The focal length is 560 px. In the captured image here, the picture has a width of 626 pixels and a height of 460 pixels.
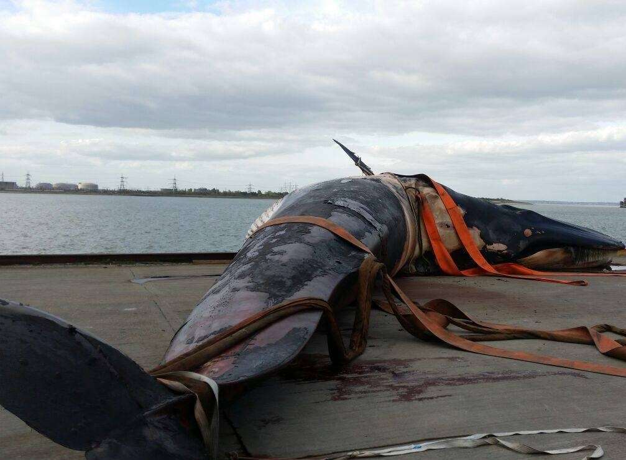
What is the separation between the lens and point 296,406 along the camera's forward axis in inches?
102

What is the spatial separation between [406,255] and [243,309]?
3.11 metres

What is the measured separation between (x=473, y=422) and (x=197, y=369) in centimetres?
120

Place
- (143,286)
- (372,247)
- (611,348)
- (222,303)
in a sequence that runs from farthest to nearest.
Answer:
(143,286) → (372,247) → (611,348) → (222,303)

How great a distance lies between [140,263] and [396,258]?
4.12 m

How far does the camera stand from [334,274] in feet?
10.4

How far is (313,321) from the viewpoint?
8.60 feet

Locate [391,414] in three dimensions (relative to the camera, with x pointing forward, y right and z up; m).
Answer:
(2.51, 0.35, -0.82)

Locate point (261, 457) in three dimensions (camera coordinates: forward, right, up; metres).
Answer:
(2.10, -0.19, -0.85)

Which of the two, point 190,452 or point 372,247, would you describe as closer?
point 190,452

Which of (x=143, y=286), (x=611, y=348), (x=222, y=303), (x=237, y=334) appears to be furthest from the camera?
(x=143, y=286)

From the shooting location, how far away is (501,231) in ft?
22.5

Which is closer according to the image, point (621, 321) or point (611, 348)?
point (611, 348)

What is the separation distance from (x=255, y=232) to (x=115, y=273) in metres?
3.41

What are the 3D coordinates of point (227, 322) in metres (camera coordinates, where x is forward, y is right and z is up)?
(2.58, -0.39, -0.42)

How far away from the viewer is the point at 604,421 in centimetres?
245

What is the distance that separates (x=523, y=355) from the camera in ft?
10.7

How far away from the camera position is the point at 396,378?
2.98m

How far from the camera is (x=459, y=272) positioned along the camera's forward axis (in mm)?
6691

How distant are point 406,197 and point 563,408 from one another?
3541 mm

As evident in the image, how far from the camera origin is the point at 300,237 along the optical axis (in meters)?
3.41

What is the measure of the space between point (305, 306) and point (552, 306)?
3207mm
